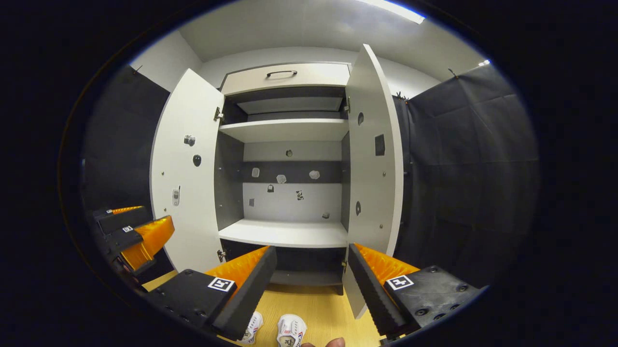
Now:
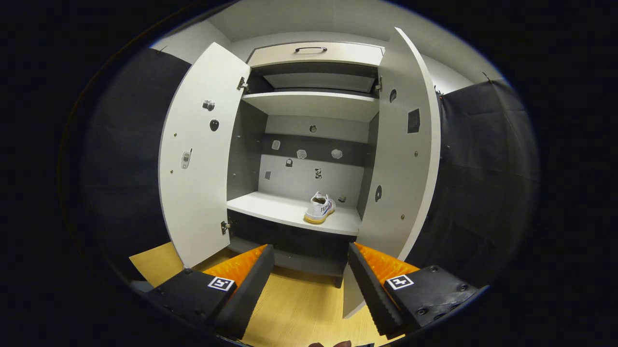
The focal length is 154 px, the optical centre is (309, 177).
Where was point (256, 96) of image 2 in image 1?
[232, 127]
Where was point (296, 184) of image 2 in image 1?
[280, 207]
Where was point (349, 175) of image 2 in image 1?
[329, 193]
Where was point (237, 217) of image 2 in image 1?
[230, 245]
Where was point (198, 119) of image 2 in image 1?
[181, 156]
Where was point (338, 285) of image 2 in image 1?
[340, 293]
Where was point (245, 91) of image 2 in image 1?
[221, 122]
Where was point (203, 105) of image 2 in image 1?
[185, 140]
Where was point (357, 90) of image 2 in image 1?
[327, 110]
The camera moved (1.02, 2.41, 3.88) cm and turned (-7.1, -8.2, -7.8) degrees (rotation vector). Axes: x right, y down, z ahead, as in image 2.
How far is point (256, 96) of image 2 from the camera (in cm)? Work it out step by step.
In image 1: (232, 127)
Lens distortion: too large to triangulate
Estimated depth ~ 45.6 cm
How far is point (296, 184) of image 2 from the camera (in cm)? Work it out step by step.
In image 1: (280, 207)
Lens distortion: small
With the camera's turn undone = (280, 207) rotated by (7.1, 8.2, 7.8) degrees = (300, 185)
Disparity in x = 300 - 296 = 4 px, too small to triangulate
Estimated depth ~ 73.4 cm
